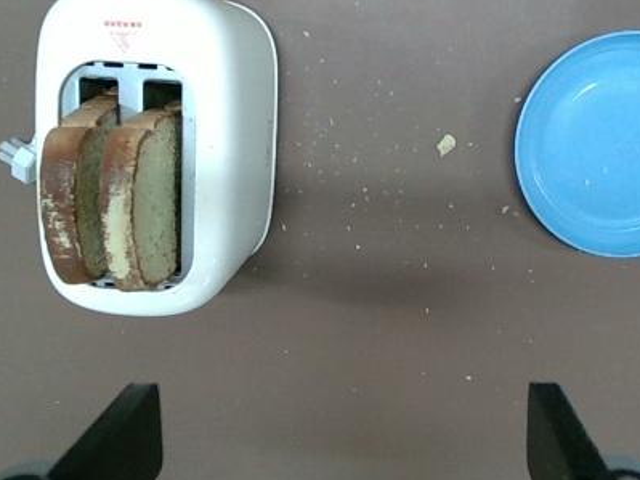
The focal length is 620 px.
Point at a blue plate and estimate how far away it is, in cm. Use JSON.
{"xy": [629, 143], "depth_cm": 55.4}
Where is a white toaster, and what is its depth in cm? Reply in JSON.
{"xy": [230, 151], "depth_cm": 41.1}
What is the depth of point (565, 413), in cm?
13.1
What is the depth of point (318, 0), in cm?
54.4
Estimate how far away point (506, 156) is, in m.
0.564
